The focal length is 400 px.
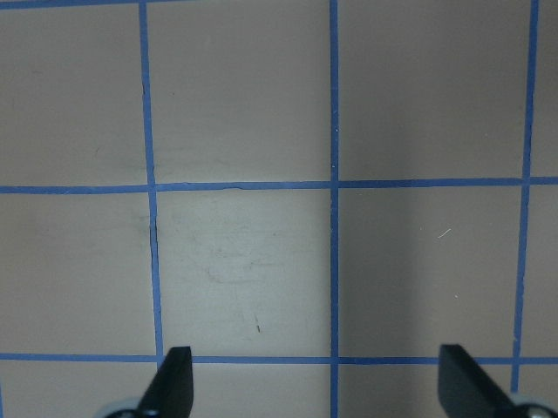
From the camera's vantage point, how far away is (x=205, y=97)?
1.704 feet

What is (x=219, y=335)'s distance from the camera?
553mm

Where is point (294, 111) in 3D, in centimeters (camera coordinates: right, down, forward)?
(1.5, -12.3, 51.6)

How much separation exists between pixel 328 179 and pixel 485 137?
20.4 centimetres

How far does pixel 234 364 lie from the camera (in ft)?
1.825

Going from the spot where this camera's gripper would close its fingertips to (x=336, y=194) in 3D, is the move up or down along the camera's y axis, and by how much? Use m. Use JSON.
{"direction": "up", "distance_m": 0.076}

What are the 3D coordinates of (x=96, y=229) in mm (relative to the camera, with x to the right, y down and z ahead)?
(-252, 29, 545)

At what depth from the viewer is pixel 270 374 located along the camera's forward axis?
1.821 ft

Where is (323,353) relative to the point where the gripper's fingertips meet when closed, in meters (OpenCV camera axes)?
(0.044, 0.139, 0.388)

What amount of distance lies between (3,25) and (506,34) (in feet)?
2.100

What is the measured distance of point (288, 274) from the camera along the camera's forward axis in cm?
53.9

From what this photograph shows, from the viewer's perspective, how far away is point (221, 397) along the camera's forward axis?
22.14 inches

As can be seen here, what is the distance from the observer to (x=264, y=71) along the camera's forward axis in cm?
51.2

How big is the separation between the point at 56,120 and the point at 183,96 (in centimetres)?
17.4

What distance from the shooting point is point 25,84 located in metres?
0.529

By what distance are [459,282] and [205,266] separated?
33.8 cm

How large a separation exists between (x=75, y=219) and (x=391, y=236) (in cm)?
42.4

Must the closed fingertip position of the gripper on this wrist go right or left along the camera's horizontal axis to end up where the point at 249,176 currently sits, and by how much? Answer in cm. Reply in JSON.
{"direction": "left", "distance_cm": 5.5}

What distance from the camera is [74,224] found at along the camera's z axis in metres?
0.546

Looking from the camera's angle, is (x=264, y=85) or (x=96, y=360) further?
(x=96, y=360)

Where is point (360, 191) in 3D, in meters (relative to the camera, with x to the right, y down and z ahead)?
(0.101, -0.022, 0.523)

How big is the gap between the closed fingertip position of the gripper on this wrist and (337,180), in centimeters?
37.9

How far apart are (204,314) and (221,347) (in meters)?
0.052

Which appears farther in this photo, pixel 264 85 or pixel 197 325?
pixel 197 325
